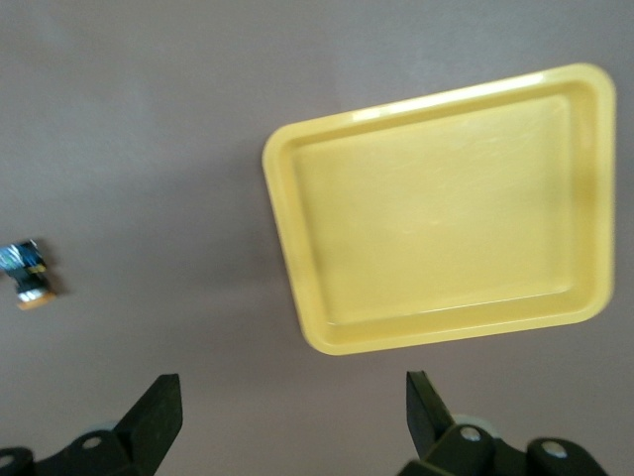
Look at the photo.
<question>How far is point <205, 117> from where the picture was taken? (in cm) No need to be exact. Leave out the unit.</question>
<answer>40</answer>
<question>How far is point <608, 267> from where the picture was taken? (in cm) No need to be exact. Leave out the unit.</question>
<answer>39</answer>
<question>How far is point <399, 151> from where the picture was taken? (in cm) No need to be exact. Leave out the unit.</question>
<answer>40</answer>
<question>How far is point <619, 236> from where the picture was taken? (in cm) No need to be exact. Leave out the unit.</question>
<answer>41</answer>
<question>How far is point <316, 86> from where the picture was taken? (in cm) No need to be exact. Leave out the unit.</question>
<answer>39</answer>
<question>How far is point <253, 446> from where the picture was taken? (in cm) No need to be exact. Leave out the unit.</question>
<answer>54</answer>
